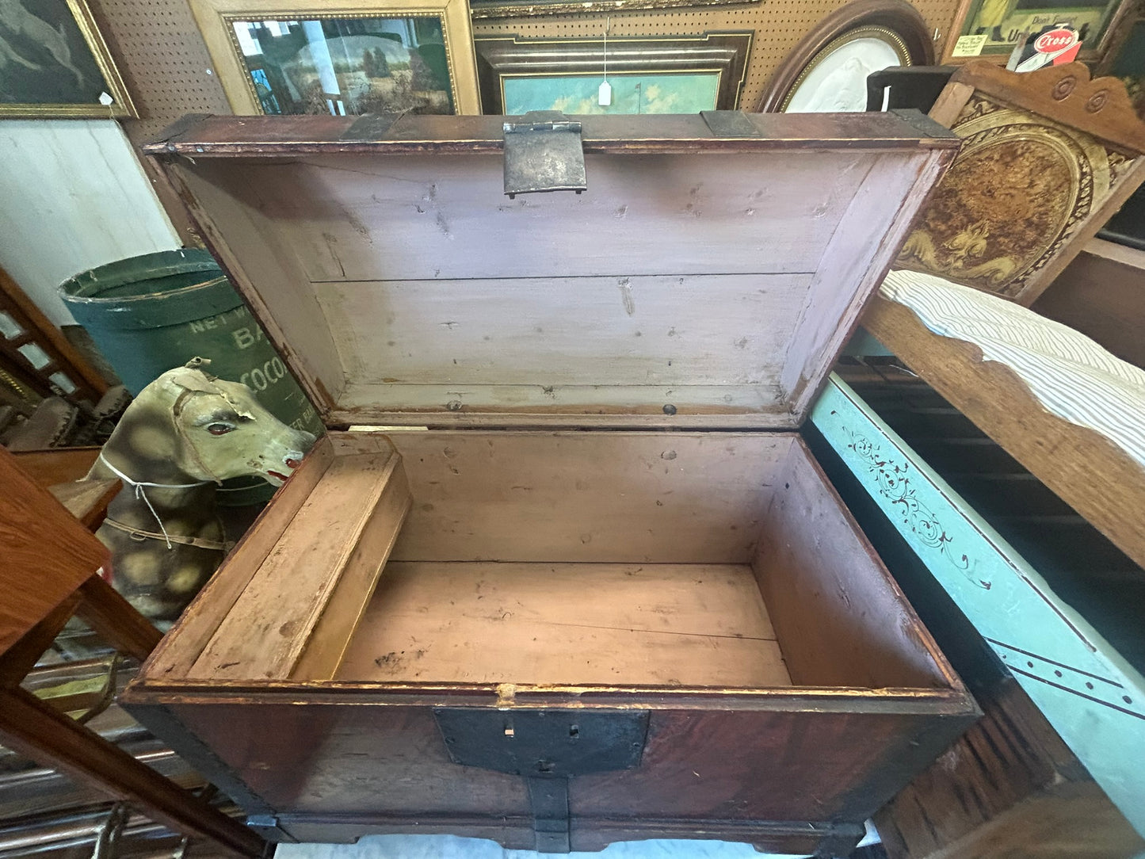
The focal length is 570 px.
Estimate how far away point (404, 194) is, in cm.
78.4
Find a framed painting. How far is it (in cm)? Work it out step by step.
Position in the image: (615, 64)
Edges: (478, 76), (746, 71)
Span in the image = √((746 - 478)² + (76 - 71)²) = 268 px
Real span ≈ 55.3 cm
Distance from the camera = focal length · real span / span in the image = 570 · 55.3 / 268 = 117.6 cm
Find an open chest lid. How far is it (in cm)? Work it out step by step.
Position in the image: (558, 272)
Edges: (208, 243), (890, 260)
Span in the image = √((890 - 208)² + (260 - 243)²) = 682 px
Real span ≈ 100.9 cm
Distance from the camera = focal length · real span / span in the image = 570 · 100.9 / 682 = 84.3 cm
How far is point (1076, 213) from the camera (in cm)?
95.2
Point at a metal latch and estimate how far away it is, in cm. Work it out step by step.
Position in the image: (544, 154)
Edges: (543, 110), (544, 190)
Span in the image = √((544 - 543)² + (190 - 110)²) = 80 px
Real span ≈ 8.5 cm
Distance from the camera = focal length · real span / span in the image = 570 · 8.5 / 80 = 60.6 cm
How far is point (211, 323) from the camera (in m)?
1.231
